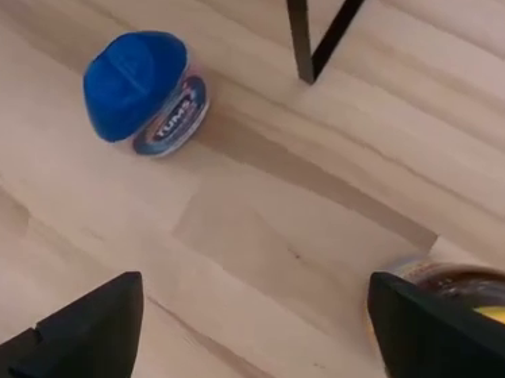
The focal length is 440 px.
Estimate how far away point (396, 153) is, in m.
0.284
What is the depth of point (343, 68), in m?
0.294
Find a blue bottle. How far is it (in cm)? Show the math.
Pixel: (146, 89)
Edge pixels: (93, 123), (193, 67)
Apparent size = √((193 - 93)² + (123 - 67)²) = 115 px
True size ≈ 6.6 cm
Depth = focal length · true size / apparent size = 440 · 6.6 / 115 = 25.3 cm
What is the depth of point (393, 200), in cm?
28.3
